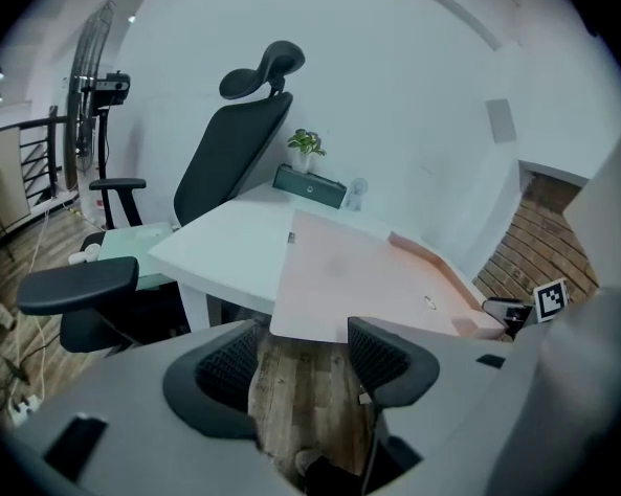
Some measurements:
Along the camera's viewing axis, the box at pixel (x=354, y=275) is 16.2 centimeters out.
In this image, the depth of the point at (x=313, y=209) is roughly 42.7 centimeters.
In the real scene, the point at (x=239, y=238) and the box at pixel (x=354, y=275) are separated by 14.9 centimeters, point to point.
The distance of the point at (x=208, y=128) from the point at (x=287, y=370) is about 114.4 centimeters.
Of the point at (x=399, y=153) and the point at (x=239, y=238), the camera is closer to the point at (x=239, y=238).
